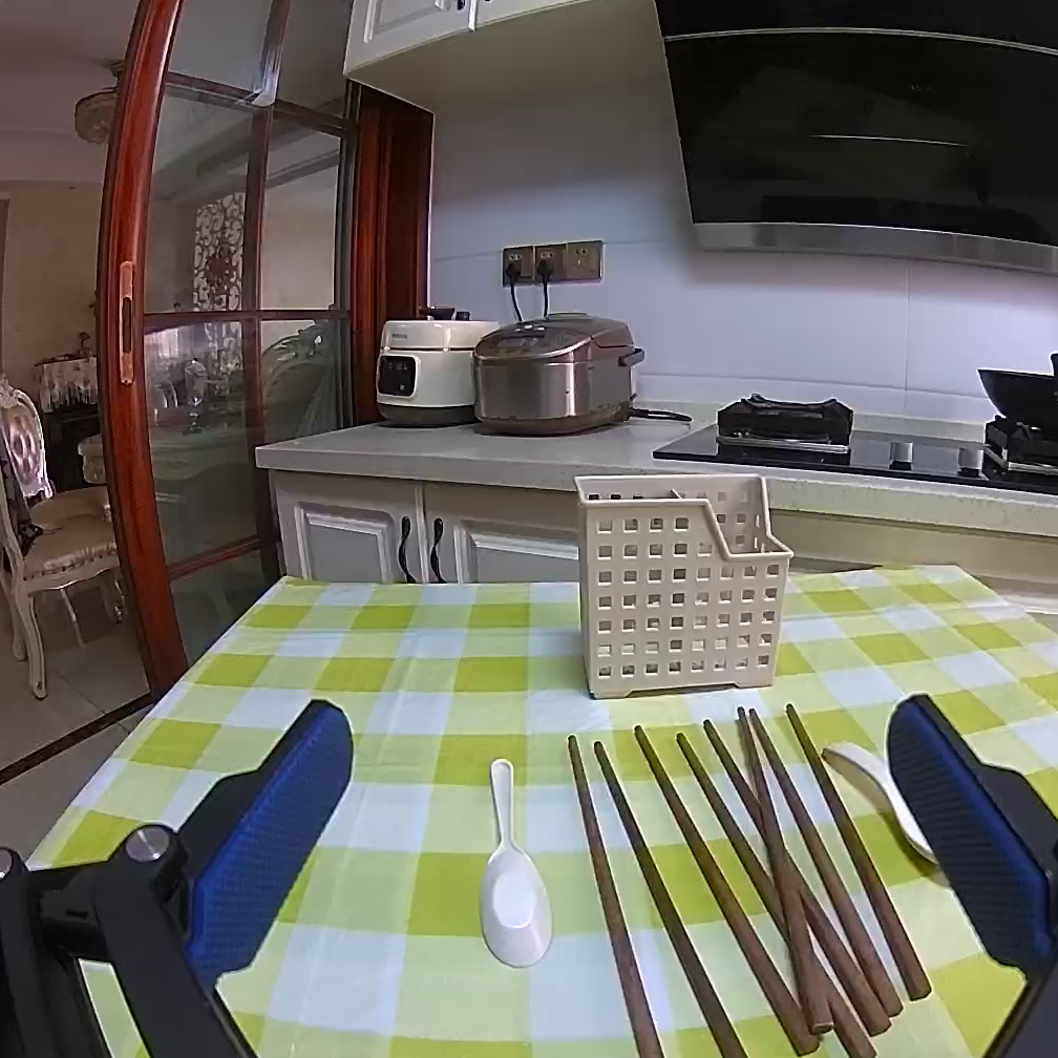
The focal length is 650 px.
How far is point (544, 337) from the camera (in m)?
1.085
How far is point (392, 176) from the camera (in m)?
1.452
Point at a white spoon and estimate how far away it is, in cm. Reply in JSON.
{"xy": [515, 910], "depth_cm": 24.6}
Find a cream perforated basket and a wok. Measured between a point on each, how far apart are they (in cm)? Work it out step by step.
Cream perforated basket: at (684, 565), depth: about 43.4 cm
Wok: at (1057, 403), depth: about 78.6 cm
Offset in the image plane: about 63.3 cm
Depth offset = 78.6 - 43.4 = 35.2 cm
Total distance = sqrt(offset in the image plane^2 + depth offset^2) = sqrt(63.3^2 + 35.2^2) = 72.4 cm
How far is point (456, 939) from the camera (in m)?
0.241
